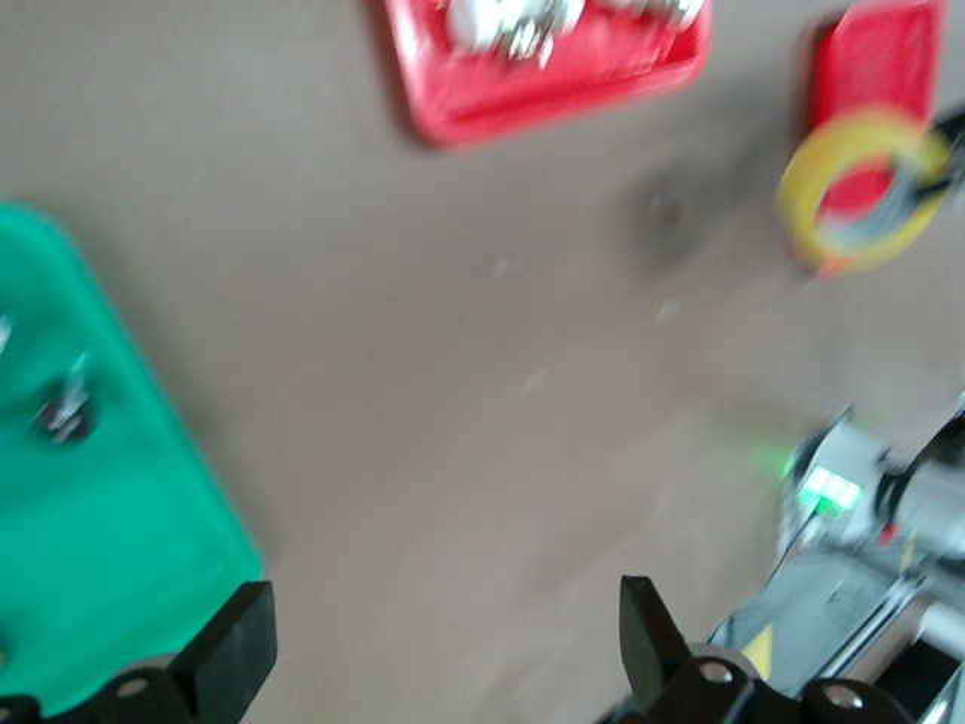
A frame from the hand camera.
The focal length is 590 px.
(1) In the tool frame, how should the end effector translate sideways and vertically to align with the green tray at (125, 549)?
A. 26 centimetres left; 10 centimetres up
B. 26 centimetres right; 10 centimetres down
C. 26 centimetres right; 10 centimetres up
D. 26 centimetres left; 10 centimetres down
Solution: D
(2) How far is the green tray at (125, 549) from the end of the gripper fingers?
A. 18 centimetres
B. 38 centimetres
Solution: B
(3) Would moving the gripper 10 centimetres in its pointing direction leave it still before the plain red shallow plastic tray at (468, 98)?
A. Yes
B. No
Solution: A
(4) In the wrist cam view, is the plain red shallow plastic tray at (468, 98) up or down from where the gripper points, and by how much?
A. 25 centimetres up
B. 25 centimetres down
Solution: A
